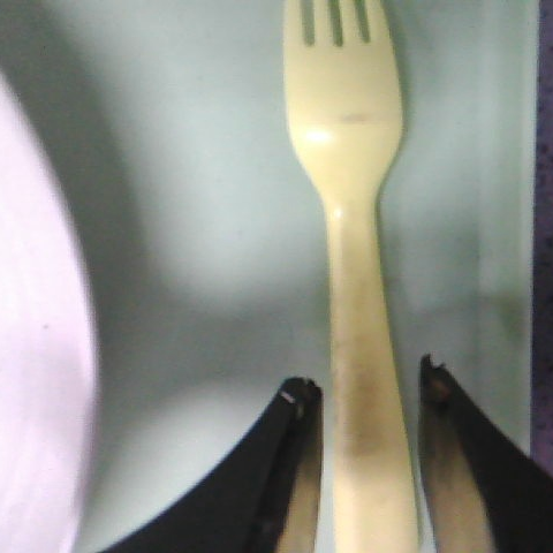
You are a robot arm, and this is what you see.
The side of the image the fork @ 342,86 must move toward to reach the plate @ 45,375 is the left.
The way the plate @ 45,375 must go, vertically in the frame, to land at the fork @ 342,86 is up.
